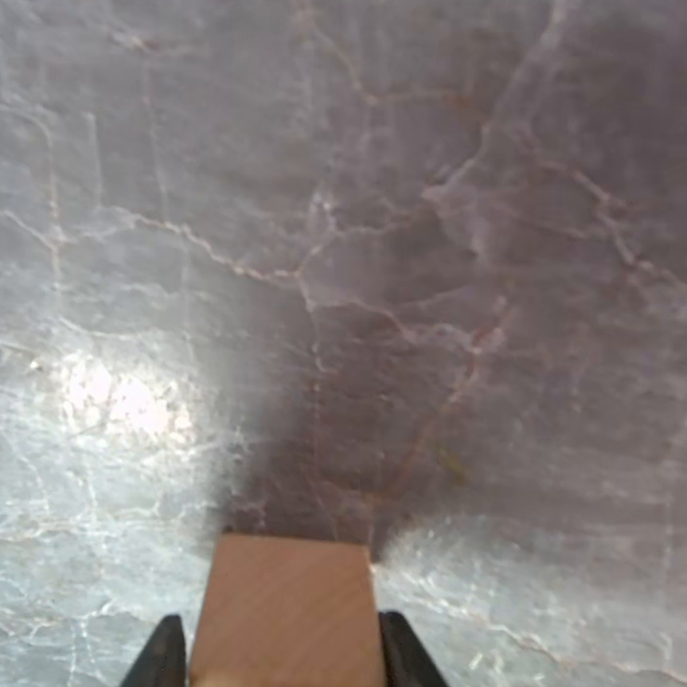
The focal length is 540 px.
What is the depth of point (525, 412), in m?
0.093
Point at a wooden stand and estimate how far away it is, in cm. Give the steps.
Pixel: (286, 669)
Opposite edges: (189, 670), (384, 686)
Span in pixels = sqrt((384 - 189)^2 + (686 - 670)^2) = 196 px
True span: about 2.9 cm
Depth = focal length * true span / span in pixels = 540 * 2.9 / 196 = 8.0 cm
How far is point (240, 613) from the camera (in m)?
0.088
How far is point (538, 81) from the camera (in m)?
0.076
